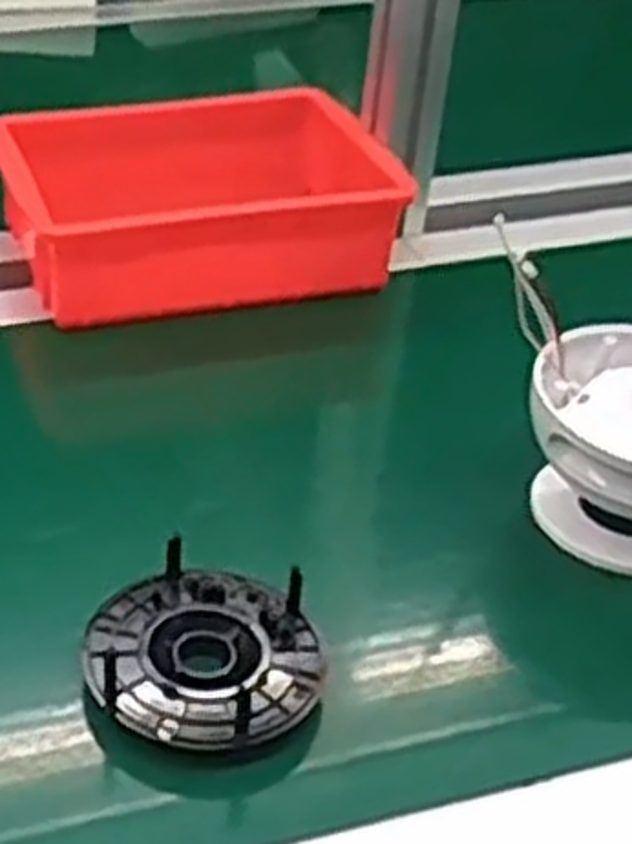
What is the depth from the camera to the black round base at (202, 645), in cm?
57.8
